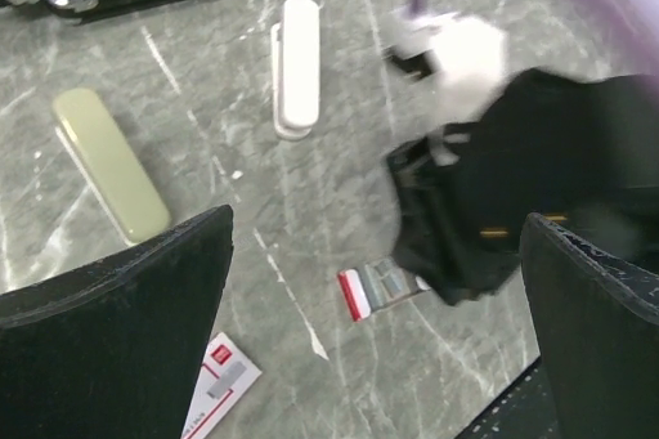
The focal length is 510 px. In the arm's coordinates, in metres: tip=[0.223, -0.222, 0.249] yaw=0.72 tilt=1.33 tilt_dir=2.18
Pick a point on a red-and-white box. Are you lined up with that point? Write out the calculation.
Red-and-white box: at (216, 392)
Spot straight below the gripper: (240, 314)
Offset right in the picture ≈ -0.010 m
Offset up in the picture ≈ -0.050 m
Picture right, in the arm's axes = (cos(yaw), sin(yaw)) = (cos(0.72), sin(0.72)) = (0.752, 0.659)
Picture up, in the arm's axes = (-sin(yaw), cos(yaw)) = (-0.659, 0.752)
Move = offset right × picture right + offset up × picture up = -0.010 × (0.752, 0.659) + (-0.050) × (-0.659, 0.752) = (0.025, -0.044) m
New position = tip + move = (0.223, -0.222) + (0.025, -0.044) = (0.248, -0.266) m
Distance to move = √(0.025² + (-0.044)²) = 0.051 m
Lined up (within 0.02 m)? 0.051 ≥ 0.02, so no
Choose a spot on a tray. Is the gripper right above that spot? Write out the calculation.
Tray: at (379, 291)
Spot straight below the gripper: (240, 314)
Offset right in the picture ≈ 0.102 m
Offset up in the picture ≈ 0.024 m
Picture right, in the arm's axes = (cos(yaw), sin(yaw)) = (cos(0.72), sin(0.72)) = (0.752, 0.659)
Picture up, in the arm's axes = (-sin(yaw), cos(yaw)) = (-0.659, 0.752)
Move = offset right × picture right + offset up × picture up = 0.102 × (0.752, 0.659) + 0.024 × (-0.659, 0.752) = (0.061, 0.085) m
New position = tip + move = (0.223, -0.222) + (0.061, 0.085) = (0.284, -0.137) m
Distance to move = √(0.061² + 0.085²) = 0.105 m
Lined up (within 0.02 m)? 0.105 ≥ 0.02, so no
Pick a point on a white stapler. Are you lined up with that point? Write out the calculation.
White stapler: at (297, 63)
Spot straight below the gripper: (240, 314)
Offset right in the picture ≈ 0.010 m
Offset up in the picture ≈ 0.179 m
Picture right, in the arm's axes = (cos(yaw), sin(yaw)) = (cos(0.72), sin(0.72)) = (0.752, 0.659)
Picture up, in the arm's axes = (-sin(yaw), cos(yaw)) = (-0.659, 0.752)
Move = offset right × picture right + offset up × picture up = 0.010 × (0.752, 0.659) + 0.179 × (-0.659, 0.752) = (-0.110, 0.141) m
New position = tip + move = (0.223, -0.222) + (-0.110, 0.141) = (0.113, -0.081) m
Distance to move = √((-0.110)² + 0.141²) = 0.179 m
Lined up (within 0.02 m)? 0.179 ≥ 0.02, so no
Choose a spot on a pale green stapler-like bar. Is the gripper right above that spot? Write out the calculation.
Pale green stapler-like bar: at (110, 164)
Spot straight below the gripper: (240, 314)
Offset right in the picture ≈ -0.096 m
Offset up in the picture ≈ 0.077 m
Picture right, in the arm's axes = (cos(yaw), sin(yaw)) = (cos(0.72), sin(0.72)) = (0.752, 0.659)
Picture up, in the arm's axes = (-sin(yaw), cos(yaw)) = (-0.659, 0.752)
Move = offset right × picture right + offset up × picture up = -0.096 × (0.752, 0.659) + 0.077 × (-0.659, 0.752) = (-0.123, -0.005) m
New position = tip + move = (0.223, -0.222) + (-0.123, -0.005) = (0.100, -0.227) m
Distance to move = √((-0.123)² + (-0.005)²) = 0.123 m
Lined up (within 0.02 m)? 0.123 ≥ 0.02, so no
